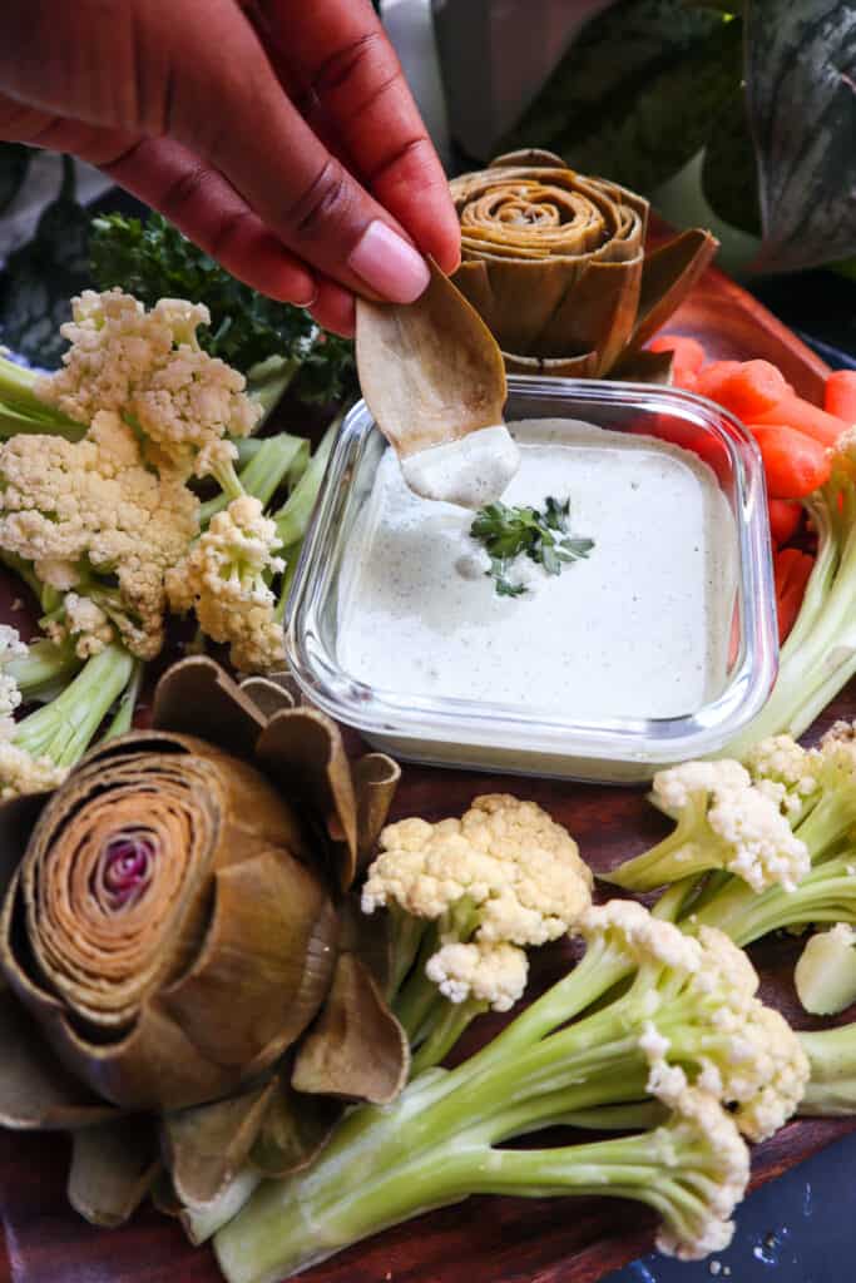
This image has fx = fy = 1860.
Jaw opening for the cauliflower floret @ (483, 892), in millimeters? 46 millimeters
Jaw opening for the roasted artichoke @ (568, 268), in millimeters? 73 millimeters
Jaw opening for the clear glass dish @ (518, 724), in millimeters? 116 millimeters
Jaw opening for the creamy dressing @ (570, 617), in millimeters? 96 millimeters
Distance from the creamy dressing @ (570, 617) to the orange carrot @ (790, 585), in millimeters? 66 millimeters
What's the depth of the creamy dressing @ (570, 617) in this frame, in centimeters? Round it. 45 centimeters
